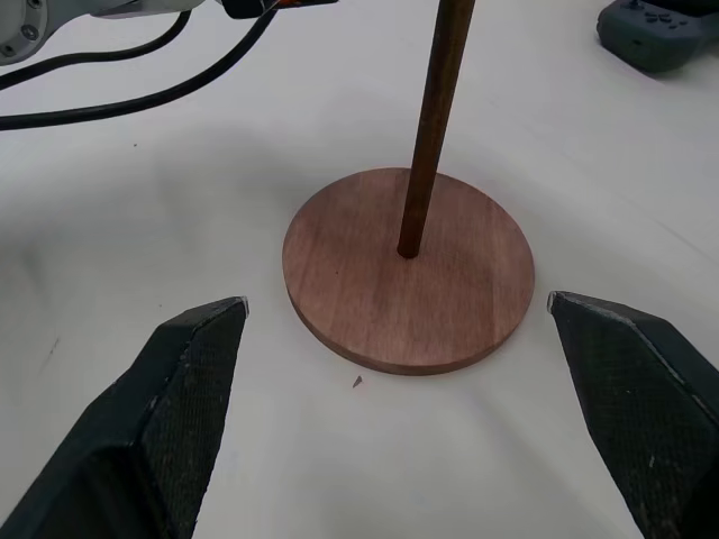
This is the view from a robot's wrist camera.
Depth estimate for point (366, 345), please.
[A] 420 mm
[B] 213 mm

[B] 213 mm

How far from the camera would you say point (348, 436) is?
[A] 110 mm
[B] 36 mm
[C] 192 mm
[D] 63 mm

[C] 192 mm

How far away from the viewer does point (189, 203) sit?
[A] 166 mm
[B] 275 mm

[B] 275 mm

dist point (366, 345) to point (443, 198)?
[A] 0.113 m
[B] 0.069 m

[A] 0.113 m

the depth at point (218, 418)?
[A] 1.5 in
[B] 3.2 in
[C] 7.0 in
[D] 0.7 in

[B] 3.2 in

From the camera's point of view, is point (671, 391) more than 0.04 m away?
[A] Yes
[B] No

[A] Yes

